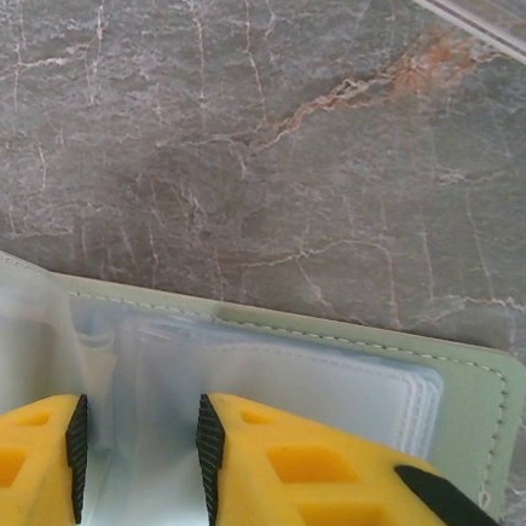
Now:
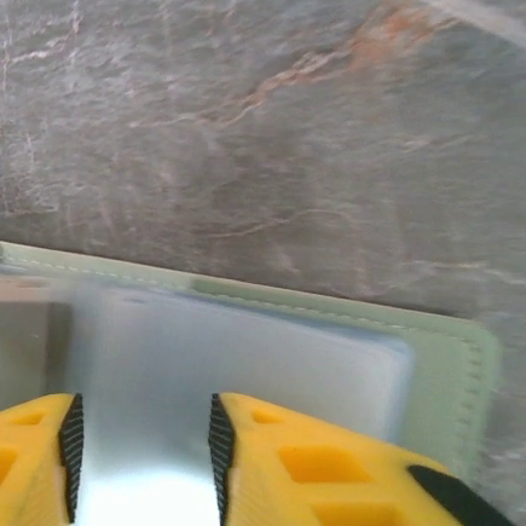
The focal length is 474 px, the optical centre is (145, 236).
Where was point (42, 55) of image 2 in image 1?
[61, 61]
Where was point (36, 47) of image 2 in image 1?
[54, 53]
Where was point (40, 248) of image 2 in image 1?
[51, 274]
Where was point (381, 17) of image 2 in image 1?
[424, 46]
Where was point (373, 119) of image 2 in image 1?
[411, 149]
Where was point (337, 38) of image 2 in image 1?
[379, 64]
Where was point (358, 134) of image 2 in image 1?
[396, 165]
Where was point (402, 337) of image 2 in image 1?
[432, 373]
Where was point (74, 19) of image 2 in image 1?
[98, 26]
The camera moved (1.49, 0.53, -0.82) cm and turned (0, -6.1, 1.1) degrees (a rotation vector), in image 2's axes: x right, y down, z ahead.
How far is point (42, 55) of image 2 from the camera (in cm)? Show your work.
Match in image 1: (61, 61)
Lens distortion: small
Corrected for the turn = (61, 61) rotated by (0, 6.1, -1.1) degrees = (109, 64)
Disparity in x = 109 - 42 = 67 px
Pixels from centre = 109 - 145 = -36 px
Depth = (focal length * move right - pixels from centre * move ahead) / disparity = (474 * 1.49 - (-36) * (-0.82)) / 67 = (706.26 - 29.52) / 67 = 676.74 / 67 = 10.1 cm
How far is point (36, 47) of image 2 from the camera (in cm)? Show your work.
Match in image 1: (54, 53)
Lens distortion: small
Corrected for the turn = (54, 53) rotated by (0, 6.1, -1.1) degrees = (102, 57)
Disparity in x = 102 - 36 = 66 px
Pixels from centre = 102 - 145 = -43 px
Depth = (focal length * move right - pixels from centre * move ahead) / disparity = (474 * 1.49 - (-43) * (-0.82)) / 66 = (706.26 - 35.26) / 66 = 671 / 66 = 10.2 cm
